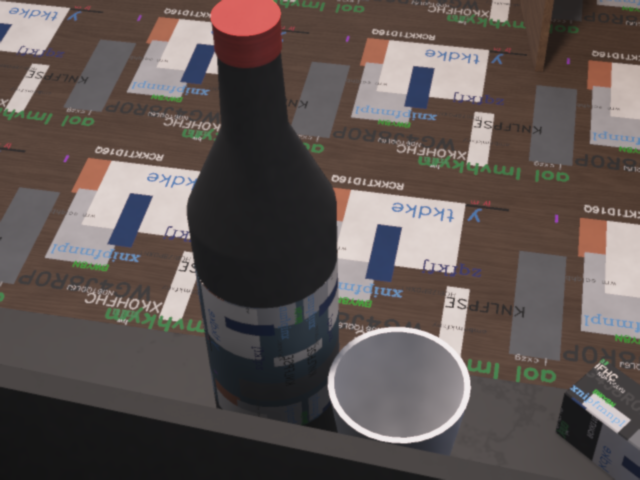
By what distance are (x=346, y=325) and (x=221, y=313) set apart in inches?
39.98

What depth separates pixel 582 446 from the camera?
670 millimetres

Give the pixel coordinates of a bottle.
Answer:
[264, 236]

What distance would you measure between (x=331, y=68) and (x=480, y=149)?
32.8 centimetres

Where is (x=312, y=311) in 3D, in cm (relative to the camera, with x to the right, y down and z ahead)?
(-0.4, 3.7, 58.0)

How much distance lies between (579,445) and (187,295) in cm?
102.2

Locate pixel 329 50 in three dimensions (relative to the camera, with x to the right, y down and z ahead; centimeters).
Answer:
(1.7, -34.4, 202.7)

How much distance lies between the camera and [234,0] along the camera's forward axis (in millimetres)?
488

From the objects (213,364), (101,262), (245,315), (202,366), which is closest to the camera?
(245,315)

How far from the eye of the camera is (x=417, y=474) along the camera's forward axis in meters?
0.531

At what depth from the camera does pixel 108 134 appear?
1.881m

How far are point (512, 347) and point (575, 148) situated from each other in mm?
436

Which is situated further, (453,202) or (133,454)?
(453,202)

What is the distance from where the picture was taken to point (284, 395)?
61.9 cm

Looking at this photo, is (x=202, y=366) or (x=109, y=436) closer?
(x=109, y=436)

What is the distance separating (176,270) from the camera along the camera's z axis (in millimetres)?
1666

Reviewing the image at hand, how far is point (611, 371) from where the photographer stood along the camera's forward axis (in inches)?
26.17

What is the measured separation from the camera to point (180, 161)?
183.1cm
